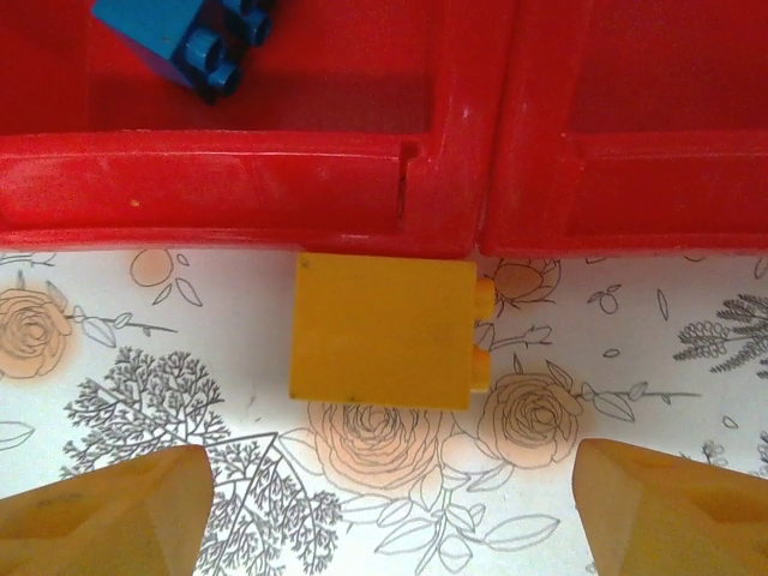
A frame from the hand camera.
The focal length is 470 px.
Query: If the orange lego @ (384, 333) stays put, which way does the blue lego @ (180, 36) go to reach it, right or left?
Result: right
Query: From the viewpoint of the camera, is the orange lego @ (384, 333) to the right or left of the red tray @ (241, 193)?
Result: right
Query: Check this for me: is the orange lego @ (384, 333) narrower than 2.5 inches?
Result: yep
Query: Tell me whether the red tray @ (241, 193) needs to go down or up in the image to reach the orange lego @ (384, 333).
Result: down
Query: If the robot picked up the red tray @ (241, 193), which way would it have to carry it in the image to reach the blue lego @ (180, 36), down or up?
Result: up
